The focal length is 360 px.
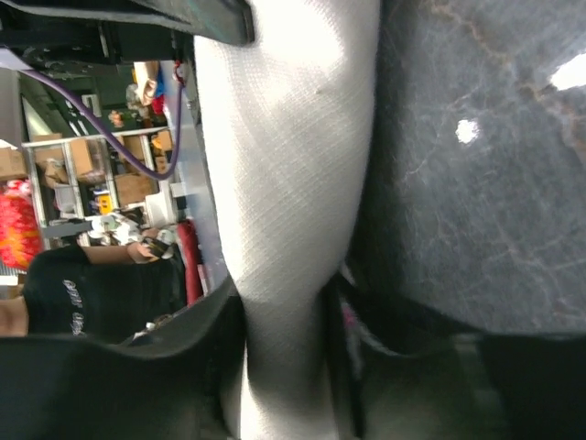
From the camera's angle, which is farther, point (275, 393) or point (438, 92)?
point (275, 393)

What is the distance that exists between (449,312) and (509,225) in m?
0.03

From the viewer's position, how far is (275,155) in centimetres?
9.5

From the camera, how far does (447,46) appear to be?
0.07 meters

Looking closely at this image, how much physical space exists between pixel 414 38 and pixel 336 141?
29 mm

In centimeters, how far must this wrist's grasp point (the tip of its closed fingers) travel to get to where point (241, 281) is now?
4.5

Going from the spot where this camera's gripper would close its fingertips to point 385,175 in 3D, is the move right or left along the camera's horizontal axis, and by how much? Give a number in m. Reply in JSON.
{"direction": "right", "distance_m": 0.029}

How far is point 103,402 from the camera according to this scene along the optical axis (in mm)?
40

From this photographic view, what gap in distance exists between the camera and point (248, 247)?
0.333ft

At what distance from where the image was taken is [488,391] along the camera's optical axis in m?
0.03

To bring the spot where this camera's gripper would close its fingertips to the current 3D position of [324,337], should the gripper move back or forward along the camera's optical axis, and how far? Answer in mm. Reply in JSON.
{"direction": "back", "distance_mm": 35}

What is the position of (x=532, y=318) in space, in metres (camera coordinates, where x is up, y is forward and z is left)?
(-0.019, 0.068, -0.046)

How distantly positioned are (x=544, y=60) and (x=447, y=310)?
59mm

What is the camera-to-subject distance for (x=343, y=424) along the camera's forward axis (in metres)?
0.10

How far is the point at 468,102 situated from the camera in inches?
2.84

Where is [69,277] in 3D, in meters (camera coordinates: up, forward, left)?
(-0.134, 0.847, 0.530)

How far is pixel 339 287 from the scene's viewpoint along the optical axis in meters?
0.11

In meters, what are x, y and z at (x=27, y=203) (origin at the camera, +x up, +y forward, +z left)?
(0.155, 3.053, 2.279)

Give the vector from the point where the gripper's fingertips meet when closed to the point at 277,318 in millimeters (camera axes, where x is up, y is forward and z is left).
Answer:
(-8, -44, 2)

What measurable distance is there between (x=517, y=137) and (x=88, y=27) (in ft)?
1.18

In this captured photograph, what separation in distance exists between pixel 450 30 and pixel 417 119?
20mm

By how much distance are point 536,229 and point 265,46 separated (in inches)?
2.93

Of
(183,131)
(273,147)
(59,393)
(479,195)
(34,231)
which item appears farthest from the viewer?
(34,231)

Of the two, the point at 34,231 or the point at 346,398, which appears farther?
the point at 34,231

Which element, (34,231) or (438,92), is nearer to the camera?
(438,92)

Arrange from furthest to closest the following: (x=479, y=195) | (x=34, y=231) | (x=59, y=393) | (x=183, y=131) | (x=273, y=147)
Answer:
(x=34, y=231), (x=183, y=131), (x=273, y=147), (x=479, y=195), (x=59, y=393)

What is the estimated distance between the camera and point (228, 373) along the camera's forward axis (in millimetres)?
96
